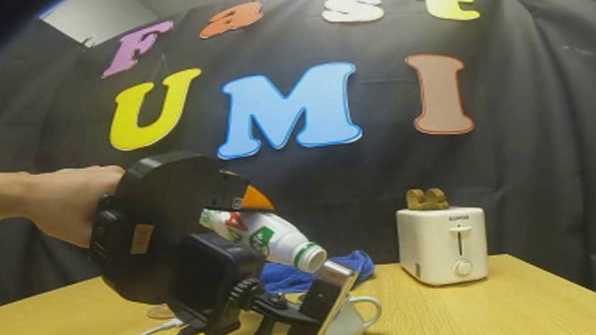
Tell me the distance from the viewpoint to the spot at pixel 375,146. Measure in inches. 29.7 in.
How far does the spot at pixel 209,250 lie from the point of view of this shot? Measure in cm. 19.8 cm.
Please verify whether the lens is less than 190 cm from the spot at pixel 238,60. Yep.
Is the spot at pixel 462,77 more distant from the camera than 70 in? Nope.
